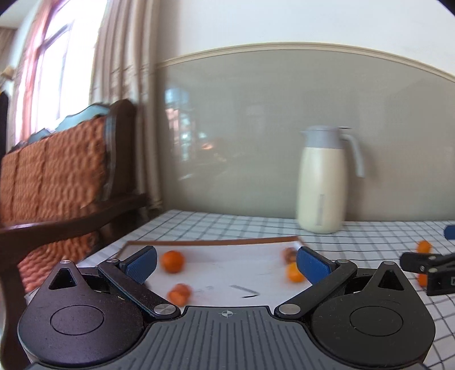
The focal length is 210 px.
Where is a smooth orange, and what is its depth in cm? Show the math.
Position in the image: (173, 260)
Endpoints: (172, 250), (172, 273)
Size in the image = 273 - 250 = 23 px
Real size ≈ 4.0 cm
Depth = focal length * real size / size in the image = 210 * 4.0 / 23 = 36.5 cm
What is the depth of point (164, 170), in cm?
76.8
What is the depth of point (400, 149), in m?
0.517
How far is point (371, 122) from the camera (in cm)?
53.3
